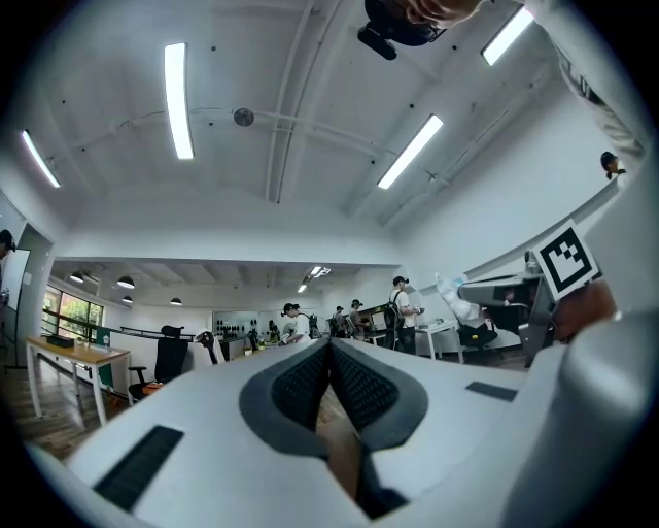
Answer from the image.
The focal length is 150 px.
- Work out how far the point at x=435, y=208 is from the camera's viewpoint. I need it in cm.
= 270.4
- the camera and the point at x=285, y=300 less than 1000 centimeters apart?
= Yes.
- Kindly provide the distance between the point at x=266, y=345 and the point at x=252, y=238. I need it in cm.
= 208.6
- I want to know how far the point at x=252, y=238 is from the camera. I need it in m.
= 2.365
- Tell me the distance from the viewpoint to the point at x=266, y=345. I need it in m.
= 2.758
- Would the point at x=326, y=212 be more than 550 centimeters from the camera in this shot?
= No.
